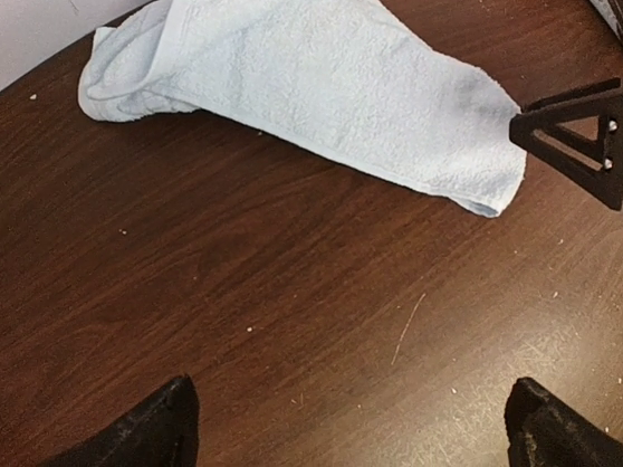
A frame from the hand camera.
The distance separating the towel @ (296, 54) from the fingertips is 0.22 metres.
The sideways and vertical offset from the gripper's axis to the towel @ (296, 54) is 0.04 metres left and 0.09 metres up.
